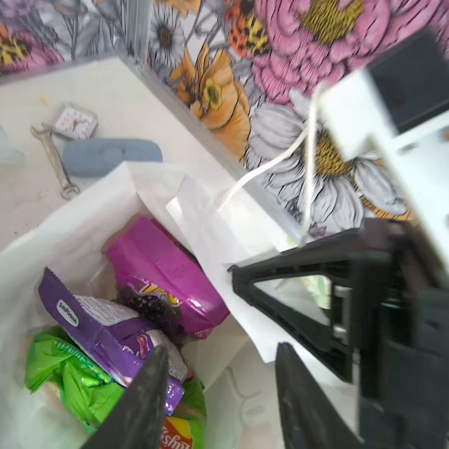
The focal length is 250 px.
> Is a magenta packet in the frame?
yes
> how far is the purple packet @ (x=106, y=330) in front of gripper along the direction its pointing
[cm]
7.3 cm
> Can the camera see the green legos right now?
no
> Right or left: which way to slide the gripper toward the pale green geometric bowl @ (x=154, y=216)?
not in the image
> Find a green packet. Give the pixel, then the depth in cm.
(x=68, y=381), 18.2 cm
